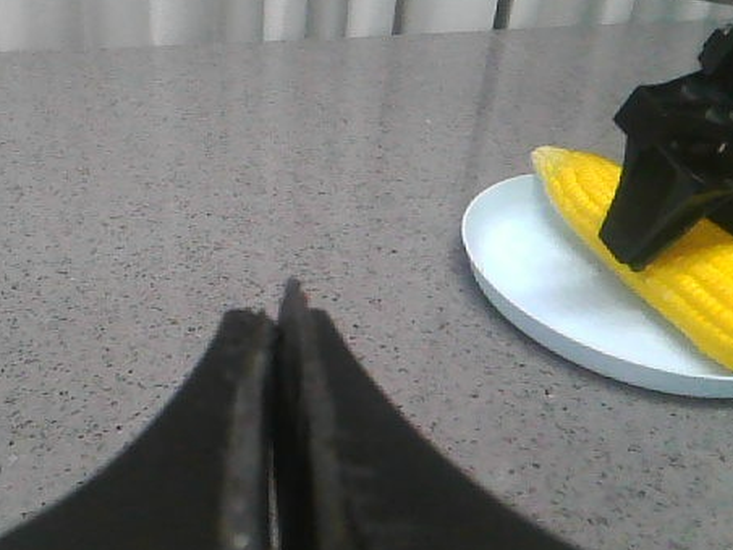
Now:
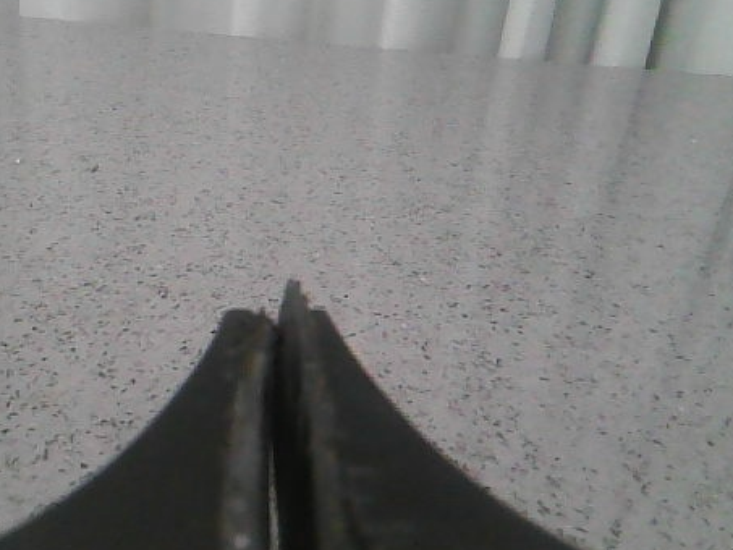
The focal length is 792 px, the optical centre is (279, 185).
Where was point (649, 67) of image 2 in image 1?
[398, 31]
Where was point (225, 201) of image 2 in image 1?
[13, 281]
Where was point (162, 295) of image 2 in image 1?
out of view
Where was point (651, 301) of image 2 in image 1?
[383, 315]
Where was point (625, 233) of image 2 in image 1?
[366, 242]
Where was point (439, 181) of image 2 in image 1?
[211, 213]
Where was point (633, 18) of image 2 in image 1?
out of view
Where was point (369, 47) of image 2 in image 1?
[143, 44]
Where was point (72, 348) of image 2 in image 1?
out of view
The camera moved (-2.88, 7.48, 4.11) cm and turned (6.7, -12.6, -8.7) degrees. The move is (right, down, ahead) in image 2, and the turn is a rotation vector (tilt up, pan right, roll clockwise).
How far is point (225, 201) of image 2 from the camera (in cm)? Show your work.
Match in image 1: (13, 281)
Lens distortion: small
Without the rotation = (13, 281) rotated by (-6.7, 12.6, 8.7) degrees = (175, 342)
Parallax in y = 342 - 201 = 141 px
Pixels from centre = 342 - 185 = 157 px
Depth = (focal length × move down - pixels from centre × move ahead) / parallax = (792 × 7.48 - 157 × 4.11) / 141 = (5924.16 - 645.27) / 141 = 5278.89 / 141 = 37.4 cm
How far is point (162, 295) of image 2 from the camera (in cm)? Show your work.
Match in image 1: out of view, so can't triangulate
Estimated depth ≈ 29.3 cm
